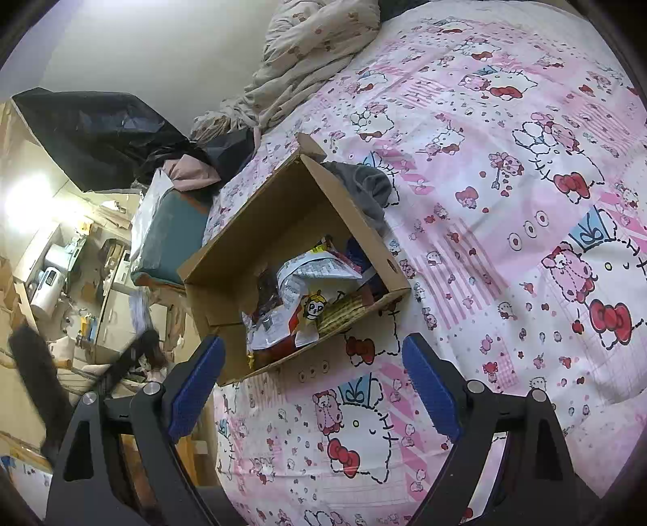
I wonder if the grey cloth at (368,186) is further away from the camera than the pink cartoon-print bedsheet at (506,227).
yes
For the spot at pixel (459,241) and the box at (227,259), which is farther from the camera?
the box at (227,259)
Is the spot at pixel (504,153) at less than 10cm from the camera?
no
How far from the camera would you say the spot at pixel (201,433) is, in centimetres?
133.9cm
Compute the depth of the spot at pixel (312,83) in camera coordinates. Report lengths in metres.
0.739m
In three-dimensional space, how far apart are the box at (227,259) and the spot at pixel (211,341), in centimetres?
29.2cm
